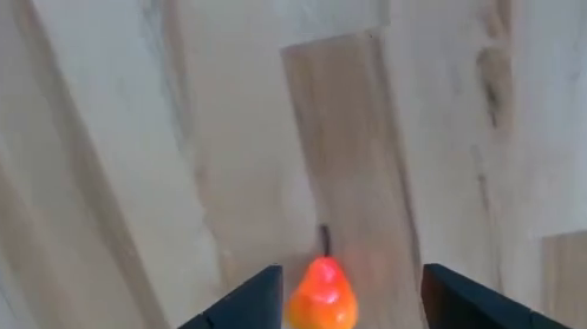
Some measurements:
In the eye-in-hand camera, the up/down gap between the gripper's aim and the small pear seen at (321, 302) is 3.6 centimetres down.
With respect to the gripper tips, the lateral displacement of the small pear seen at (321, 302) is 1.2 centimetres left.
The small pear seen at (321, 302) lies ahead of the gripper tips, along the gripper axis, by 4.2 centimetres.
